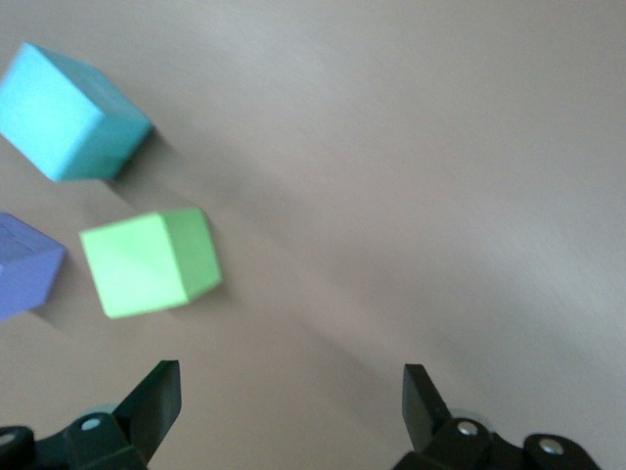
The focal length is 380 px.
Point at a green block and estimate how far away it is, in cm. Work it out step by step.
Pixel: (153, 261)
Opposite edges: (140, 216), (165, 309)
Size in the image = √((165 - 140)² + (309 - 216)²) = 96 px
Real size ≈ 6.2 cm
Depth = focal length · real size / size in the image = 380 · 6.2 / 96 = 24.5 cm
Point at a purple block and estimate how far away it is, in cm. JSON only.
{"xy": [31, 257], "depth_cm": 28.6}
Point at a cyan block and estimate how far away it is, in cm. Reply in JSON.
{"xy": [66, 117], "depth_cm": 23.4}
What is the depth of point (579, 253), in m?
0.269
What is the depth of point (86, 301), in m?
0.324
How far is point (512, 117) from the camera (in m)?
0.258
